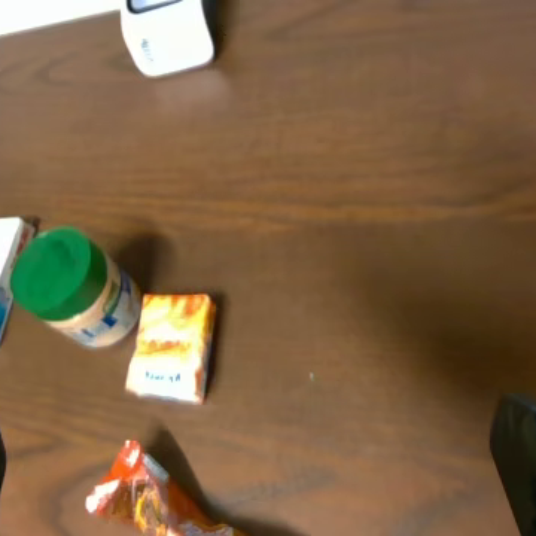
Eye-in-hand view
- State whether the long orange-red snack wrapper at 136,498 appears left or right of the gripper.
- Left, that's it.
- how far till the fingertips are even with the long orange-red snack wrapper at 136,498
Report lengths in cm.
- I'd say 13.8 centimeters.
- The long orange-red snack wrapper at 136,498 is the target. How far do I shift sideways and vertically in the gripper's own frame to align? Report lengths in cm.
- Move the gripper 6.2 centimeters left and 18.2 centimeters down.
